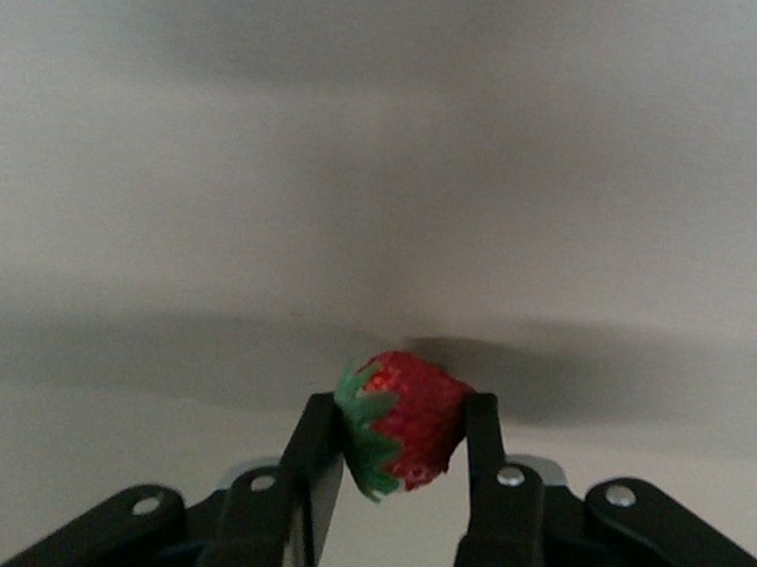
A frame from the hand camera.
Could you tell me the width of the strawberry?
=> 2.8 centimetres
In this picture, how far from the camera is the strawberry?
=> 14.1 centimetres
